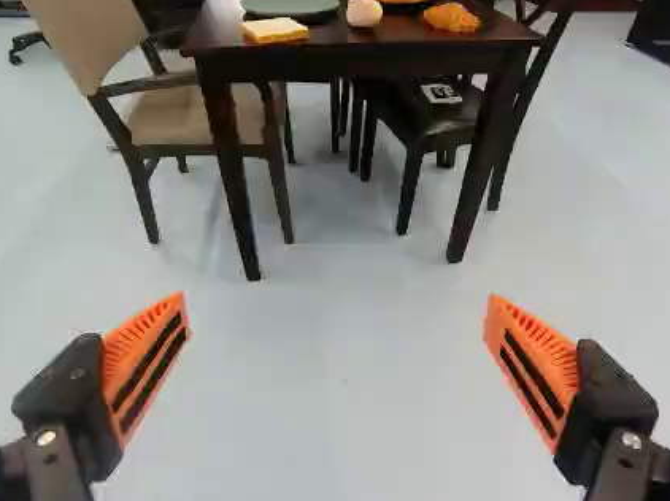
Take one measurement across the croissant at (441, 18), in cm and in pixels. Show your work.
Real span ~ 12.8 cm
Endpoints: (421, 18), (478, 18)
Apparent span = 478 - 421 = 57 px
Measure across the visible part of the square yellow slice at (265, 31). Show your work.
Real span ~ 13.4 cm
Endpoints: (242, 33), (307, 28)
Apparent span = sqrt((307 - 242)**2 + (33 - 28)**2) = 65 px
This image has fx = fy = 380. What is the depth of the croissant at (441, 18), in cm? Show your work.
Depth = focal length * real span / apparent span = 380 * 12.8 / 57 = 85.3 cm
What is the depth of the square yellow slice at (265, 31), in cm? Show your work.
Depth = focal length * real span / apparent span = 380 * 13.4 / 65 = 78.3 cm
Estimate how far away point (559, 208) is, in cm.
155.2
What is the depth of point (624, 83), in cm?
260.1
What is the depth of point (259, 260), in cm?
128.8
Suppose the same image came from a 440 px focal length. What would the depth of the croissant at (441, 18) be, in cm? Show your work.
Depth = focal length * real span / apparent span = 440 * 12.8 / 57 = 98.8 cm
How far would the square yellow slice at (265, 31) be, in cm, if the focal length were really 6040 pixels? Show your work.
Depth = focal length * real span / apparent span = 6040 * 13.4 / 65 = 1245.2 cm
